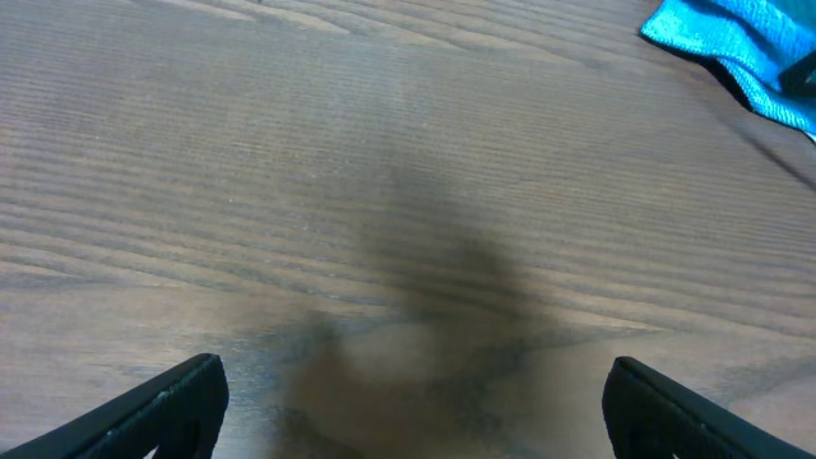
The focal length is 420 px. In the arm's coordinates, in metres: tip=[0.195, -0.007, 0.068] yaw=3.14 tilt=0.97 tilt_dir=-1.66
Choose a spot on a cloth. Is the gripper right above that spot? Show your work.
Cloth: at (755, 33)
Going straight down, the gripper lands at: (383, 412)
Gap right in the picture: about 0.249 m
Gap up in the picture: about 0.242 m
Picture right, in the arm's axes = (cos(yaw), sin(yaw)) = (cos(3.14), sin(3.14)) = (-1.000, 0.002)
Picture up, in the arm's axes = (-sin(yaw), cos(yaw)) = (-0.002, -1.000)
Move = gap right * picture right + gap up * picture up = 0.249 * (-1.000, 0.002) + 0.242 * (-0.002, -1.000) = (-0.249, -0.242) m
New position = tip + move = (0.195, -0.007) + (-0.249, -0.242) = (-0.054, -0.249) m
Distance to move = sqrt((-0.249)^2 + (-0.242)^2) = 0.347 m
Lined up (within 0.02 m)? 0.347 >= 0.02, so no
